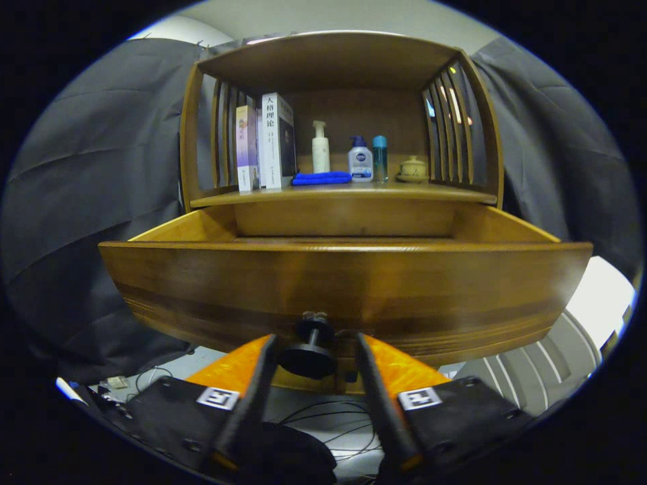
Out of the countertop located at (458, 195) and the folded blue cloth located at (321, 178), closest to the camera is the countertop.
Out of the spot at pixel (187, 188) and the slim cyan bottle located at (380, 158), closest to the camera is the spot at pixel (187, 188).
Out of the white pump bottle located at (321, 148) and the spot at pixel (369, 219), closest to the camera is the spot at pixel (369, 219).
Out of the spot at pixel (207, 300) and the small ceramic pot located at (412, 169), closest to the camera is the spot at pixel (207, 300).
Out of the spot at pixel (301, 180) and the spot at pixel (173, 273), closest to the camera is the spot at pixel (173, 273).
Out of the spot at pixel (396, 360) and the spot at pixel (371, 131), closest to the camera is the spot at pixel (396, 360).
